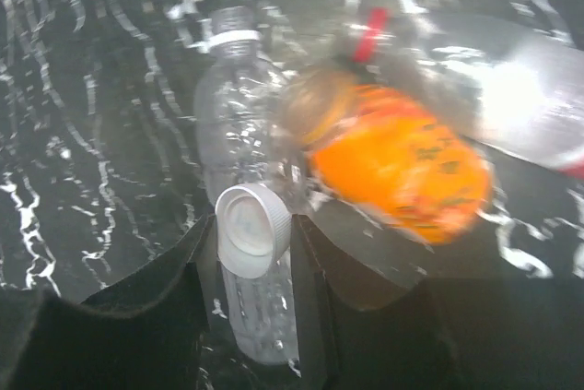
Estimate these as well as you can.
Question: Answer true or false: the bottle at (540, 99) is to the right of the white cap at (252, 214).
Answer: true

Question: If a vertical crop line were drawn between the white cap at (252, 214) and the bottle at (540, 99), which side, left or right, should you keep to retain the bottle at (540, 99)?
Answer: right

